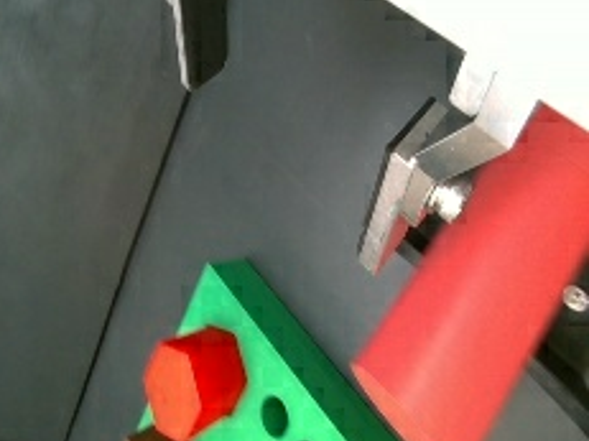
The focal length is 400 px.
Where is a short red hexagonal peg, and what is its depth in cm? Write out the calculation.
Location: (192, 381)
Edges: (148, 400), (243, 370)
Span in pixels = √((243 - 148)² + (400 - 370)²) = 100 px
Real span ≈ 6.6 cm
Distance = focal length × real span / span in pixels = 400 × 6.6 / 100 = 26.4 cm
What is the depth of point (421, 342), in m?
0.166
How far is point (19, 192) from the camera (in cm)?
37.9
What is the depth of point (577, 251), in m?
0.175
